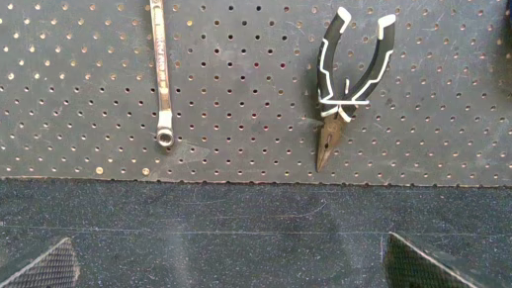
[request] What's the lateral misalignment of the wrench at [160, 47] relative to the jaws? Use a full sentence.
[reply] The lateral shift required before the jaws line up with the wrench at [160, 47] is 75 millimetres left.
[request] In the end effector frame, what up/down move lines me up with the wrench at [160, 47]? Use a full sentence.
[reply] According to the wrist camera, the wrench at [160, 47] sits relative to the claw's center line at 14 millimetres up.
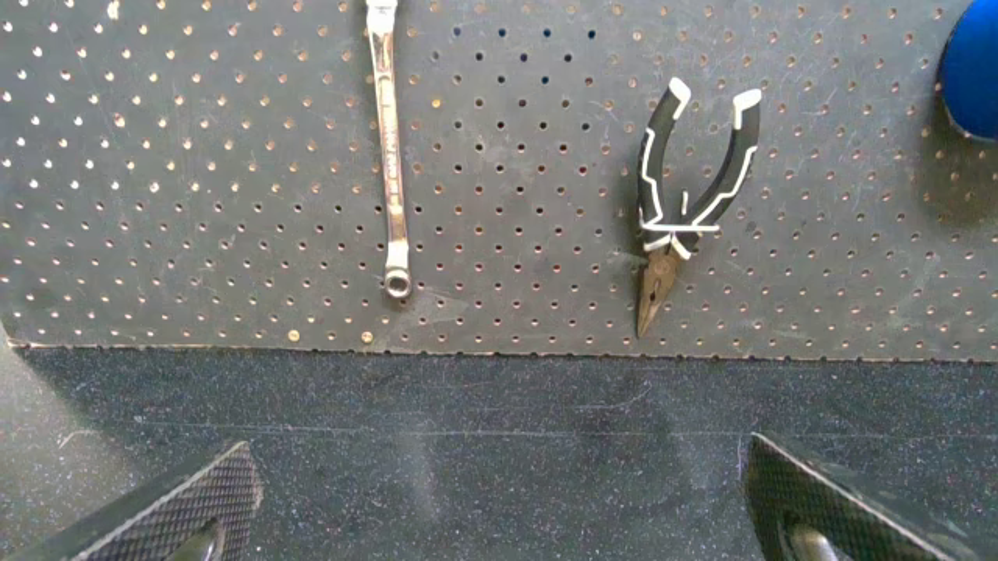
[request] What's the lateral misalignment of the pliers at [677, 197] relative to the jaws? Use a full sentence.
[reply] The lateral shift required before the jaws line up with the pliers at [677, 197] is 104 millimetres right.
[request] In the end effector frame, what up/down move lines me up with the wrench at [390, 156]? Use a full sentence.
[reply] According to the wrist camera, the wrench at [390, 156] sits relative to the claw's center line at 4 millimetres up.
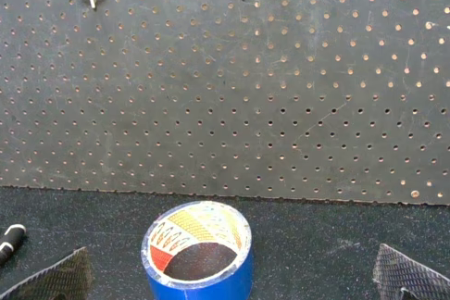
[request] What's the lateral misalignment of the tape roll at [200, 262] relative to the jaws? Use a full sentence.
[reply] The lateral shift required before the jaws line up with the tape roll at [200, 262] is 33 millimetres left.
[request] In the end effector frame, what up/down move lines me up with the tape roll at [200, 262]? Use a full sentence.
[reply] According to the wrist camera, the tape roll at [200, 262] sits relative to the claw's center line at 142 millimetres down.
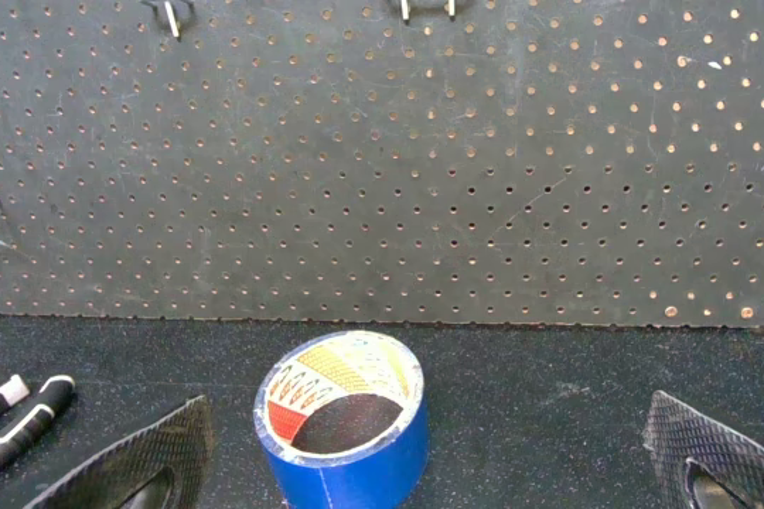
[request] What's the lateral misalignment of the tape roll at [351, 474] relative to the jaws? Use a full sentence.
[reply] The lateral shift required before the jaws line up with the tape roll at [351, 474] is 37 millimetres left.
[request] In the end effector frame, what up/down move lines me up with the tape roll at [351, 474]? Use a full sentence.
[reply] According to the wrist camera, the tape roll at [351, 474] sits relative to the claw's center line at 111 millimetres down.
